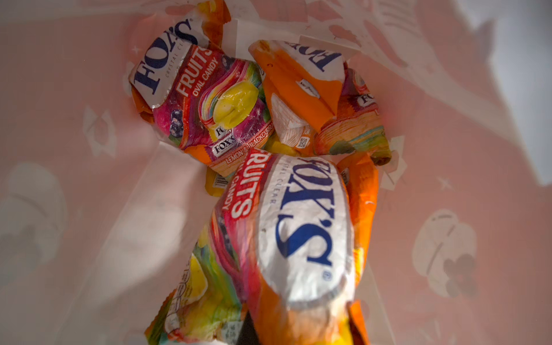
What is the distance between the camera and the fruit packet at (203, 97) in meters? 0.162 m
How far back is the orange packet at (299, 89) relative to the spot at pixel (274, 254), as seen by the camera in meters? 0.077 m
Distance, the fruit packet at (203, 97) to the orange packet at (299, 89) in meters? 0.078 m
